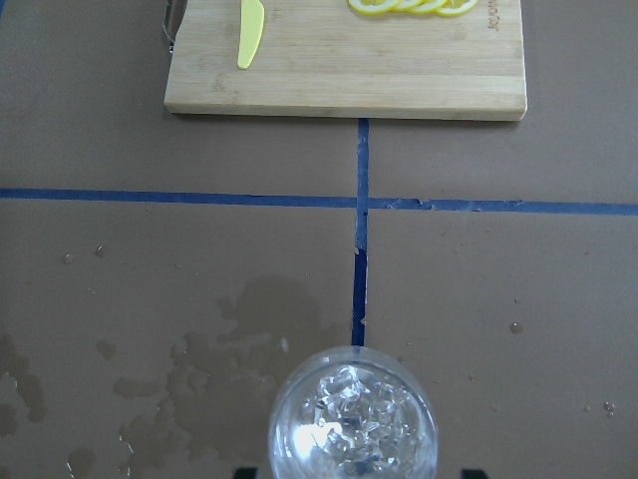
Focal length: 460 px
(1) How far off is the spot at (347, 128) from the spot at (19, 28) in cm? Number only.
Solution: 37.2
(2) How far off is the spot at (448, 214) from the spot at (275, 276) in cm? Number only.
Solution: 15.8
(3) How far off is the spot at (256, 280) from the spot at (321, 271) in cm? Number only.
Solution: 5.6
(4) Distance of the spot at (347, 128) from the lens in cm? Number only.
Solution: 42.7
(5) What's the distance from my viewpoint to the spot at (201, 374) in cm? Number only.
Solution: 37.6
(6) Which is further into the scene, the spot at (321, 271) or the spot at (19, 28)?
Solution: spot at (19, 28)
(7) Are the camera and the spot at (256, 280) separated by more than 20 cm? True or false?
Solution: true
(8) Depth of the spot at (448, 214) from the viewer in cm? Number only.
Solution: 39.8
